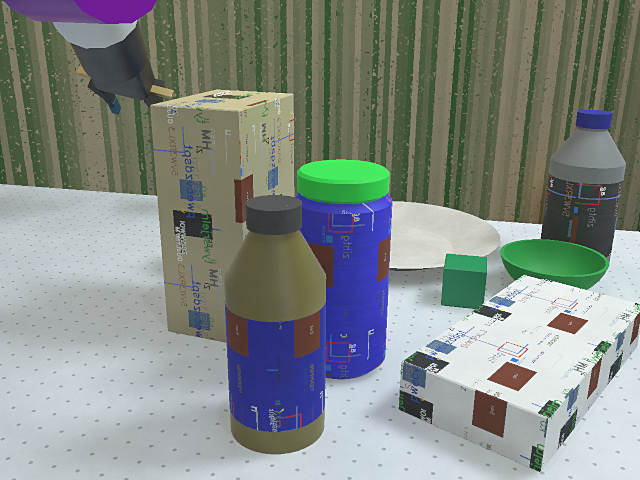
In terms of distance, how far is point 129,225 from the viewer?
0.749 meters

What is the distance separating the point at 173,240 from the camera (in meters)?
0.478

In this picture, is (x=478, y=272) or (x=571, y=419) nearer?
(x=571, y=419)

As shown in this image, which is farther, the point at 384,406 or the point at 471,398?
the point at 384,406

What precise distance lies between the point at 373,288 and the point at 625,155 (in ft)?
10.604

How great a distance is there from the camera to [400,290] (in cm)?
58.4

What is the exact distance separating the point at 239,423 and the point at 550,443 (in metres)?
0.172

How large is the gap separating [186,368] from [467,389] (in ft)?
0.639

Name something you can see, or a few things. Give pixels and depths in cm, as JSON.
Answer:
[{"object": "box", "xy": [212, 191], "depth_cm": 45.3}, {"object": "bottle", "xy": [275, 331], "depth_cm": 34.4}]

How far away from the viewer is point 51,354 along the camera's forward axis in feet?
1.554

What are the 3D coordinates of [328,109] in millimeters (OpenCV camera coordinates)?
(37, -574, 2900)

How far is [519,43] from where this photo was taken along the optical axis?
2967mm

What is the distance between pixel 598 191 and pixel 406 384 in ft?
1.005

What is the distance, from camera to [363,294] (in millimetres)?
420

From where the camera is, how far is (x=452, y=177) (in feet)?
10.245

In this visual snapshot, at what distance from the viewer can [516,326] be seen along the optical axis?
44.3cm

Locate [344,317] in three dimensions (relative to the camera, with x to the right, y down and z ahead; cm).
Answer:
(1.6, 5.0, 42.2)

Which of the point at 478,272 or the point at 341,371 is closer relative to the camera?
the point at 341,371
